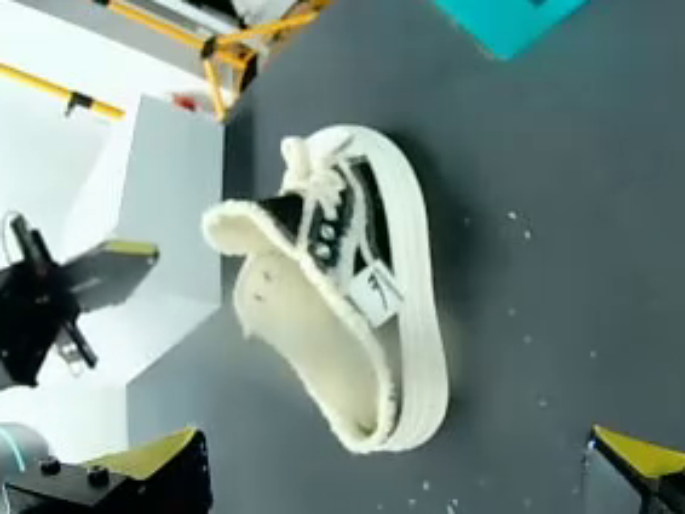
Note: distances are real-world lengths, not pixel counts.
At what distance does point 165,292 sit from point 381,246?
31.3cm

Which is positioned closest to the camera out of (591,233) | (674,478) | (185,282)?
(674,478)

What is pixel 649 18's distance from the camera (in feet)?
0.86

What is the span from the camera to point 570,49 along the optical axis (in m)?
0.31

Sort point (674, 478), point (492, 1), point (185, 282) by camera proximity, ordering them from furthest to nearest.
point (185, 282) → point (492, 1) → point (674, 478)

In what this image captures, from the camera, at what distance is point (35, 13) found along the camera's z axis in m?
1.81

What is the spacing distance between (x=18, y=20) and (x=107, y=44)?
46.8cm

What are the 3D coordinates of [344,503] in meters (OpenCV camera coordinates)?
(-0.002, 0.191, 0.366)

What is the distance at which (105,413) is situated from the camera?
1495 mm

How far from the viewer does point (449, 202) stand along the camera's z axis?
0.36 meters

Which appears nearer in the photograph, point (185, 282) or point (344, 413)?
point (344, 413)

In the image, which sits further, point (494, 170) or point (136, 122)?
point (136, 122)

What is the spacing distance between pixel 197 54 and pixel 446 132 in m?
2.29

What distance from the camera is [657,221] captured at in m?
0.24

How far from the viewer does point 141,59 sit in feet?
6.97

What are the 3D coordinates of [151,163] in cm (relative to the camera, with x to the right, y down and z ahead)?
(-24.3, -11.6, 60.8)

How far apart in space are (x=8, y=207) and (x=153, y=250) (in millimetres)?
1608

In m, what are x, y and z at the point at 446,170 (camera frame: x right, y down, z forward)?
(0.076, -0.064, 0.371)

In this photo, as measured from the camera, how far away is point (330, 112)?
1.690ft

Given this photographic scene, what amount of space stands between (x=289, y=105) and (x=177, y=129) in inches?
7.03

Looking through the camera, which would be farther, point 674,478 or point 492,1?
point 492,1

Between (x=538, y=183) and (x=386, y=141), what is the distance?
11.9 cm

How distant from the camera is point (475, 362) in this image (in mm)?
311
